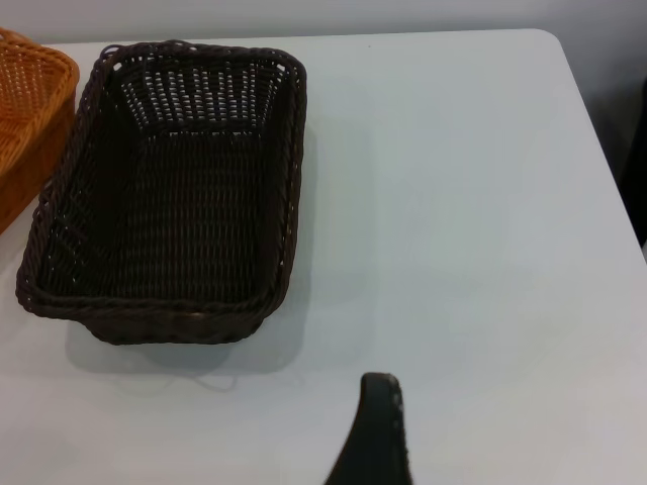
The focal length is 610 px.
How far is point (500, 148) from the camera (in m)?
0.638
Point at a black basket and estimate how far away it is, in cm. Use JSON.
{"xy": [166, 193], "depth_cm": 63.1}
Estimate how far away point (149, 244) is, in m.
0.595
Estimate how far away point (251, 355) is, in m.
0.519
